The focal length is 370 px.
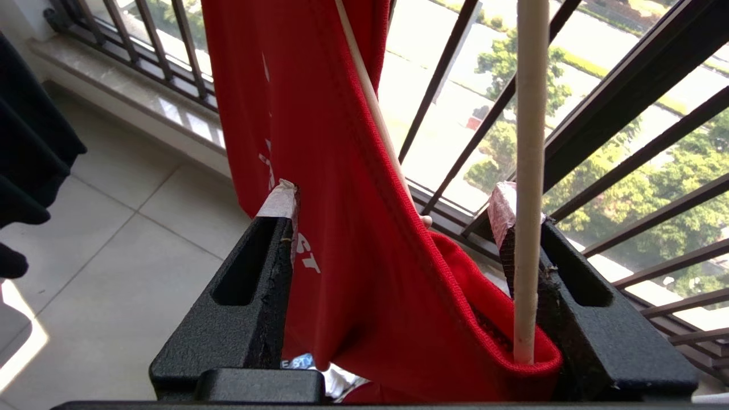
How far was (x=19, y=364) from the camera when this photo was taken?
101.0 centimetres

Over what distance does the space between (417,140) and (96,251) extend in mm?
1087

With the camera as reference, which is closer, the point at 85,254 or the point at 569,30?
the point at 569,30

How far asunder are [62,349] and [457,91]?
1265 millimetres

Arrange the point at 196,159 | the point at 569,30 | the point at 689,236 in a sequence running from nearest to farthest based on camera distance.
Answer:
1. the point at 569,30
2. the point at 689,236
3. the point at 196,159

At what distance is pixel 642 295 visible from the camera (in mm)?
961

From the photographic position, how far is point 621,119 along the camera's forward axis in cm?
59.1

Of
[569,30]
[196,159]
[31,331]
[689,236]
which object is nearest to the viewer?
[569,30]

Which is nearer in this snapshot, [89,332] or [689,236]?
[689,236]

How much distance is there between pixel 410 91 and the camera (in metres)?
0.794

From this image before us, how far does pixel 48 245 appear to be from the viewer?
1.171 m

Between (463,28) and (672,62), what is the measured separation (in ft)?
0.970

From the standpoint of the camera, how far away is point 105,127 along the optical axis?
142.1 cm

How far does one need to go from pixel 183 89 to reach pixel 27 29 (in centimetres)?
50.0

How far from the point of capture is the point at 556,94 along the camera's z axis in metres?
0.641

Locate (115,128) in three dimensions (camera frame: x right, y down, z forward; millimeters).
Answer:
(-982, -302, 1422)

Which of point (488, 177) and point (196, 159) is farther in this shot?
point (196, 159)

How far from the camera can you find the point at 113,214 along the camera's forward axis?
1.257m

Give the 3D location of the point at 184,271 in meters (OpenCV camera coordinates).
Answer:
(-0.598, 0.214, 1.202)

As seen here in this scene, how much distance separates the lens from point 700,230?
72.5 centimetres

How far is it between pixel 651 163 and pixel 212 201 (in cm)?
127.0

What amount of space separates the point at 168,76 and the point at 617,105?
1284 millimetres

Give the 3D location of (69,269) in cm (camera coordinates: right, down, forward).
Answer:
(-93.7, 19.7, 114.7)
